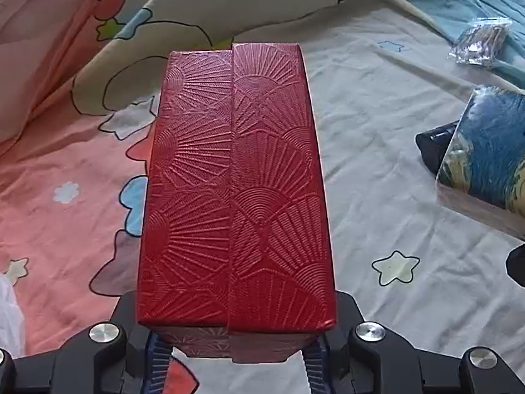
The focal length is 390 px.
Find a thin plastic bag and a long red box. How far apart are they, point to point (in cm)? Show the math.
Thin plastic bag: pixel (481, 39), depth ≈ 34.8 cm
Long red box: pixel (237, 263), depth ≈ 6.2 cm
Gap across the image ≈ 31.2 cm
Depth gap = 34.8 - 6.2 = 28.6 cm
Distance = √(gap across the image² + depth gap²) = √(31.2² + 28.6²) = 42.3 cm
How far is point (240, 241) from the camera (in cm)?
6.4
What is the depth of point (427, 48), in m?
0.396
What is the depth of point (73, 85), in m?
0.429
